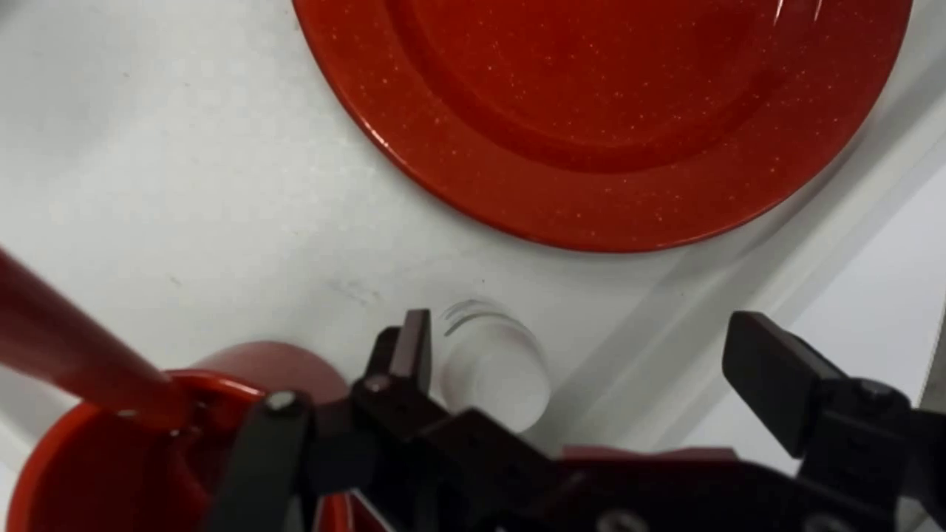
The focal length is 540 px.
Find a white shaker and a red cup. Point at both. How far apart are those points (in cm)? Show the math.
White shaker: at (497, 372), depth ≈ 17.2 cm
Red cup: at (74, 466), depth ≈ 16.4 cm
Offset across the image ≈ 13.1 cm
Depth offset = 17.2 - 16.4 = 0.8 cm
Total distance = √(offset across the image² + depth offset²) = √(13.1² + 0.8²) = 13.1 cm
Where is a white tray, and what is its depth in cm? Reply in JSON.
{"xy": [221, 221], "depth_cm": 23.0}
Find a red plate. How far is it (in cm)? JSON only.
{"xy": [591, 111], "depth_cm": 23.6}
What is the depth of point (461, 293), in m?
0.237
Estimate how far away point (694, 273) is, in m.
0.245
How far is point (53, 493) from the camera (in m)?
0.159
